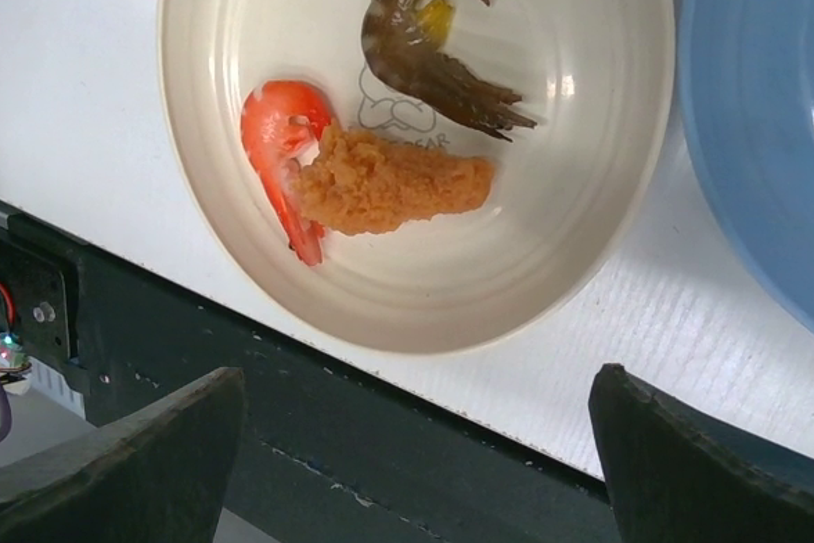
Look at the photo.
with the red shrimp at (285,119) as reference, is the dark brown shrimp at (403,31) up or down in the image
up
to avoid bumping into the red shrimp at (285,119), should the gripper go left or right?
right
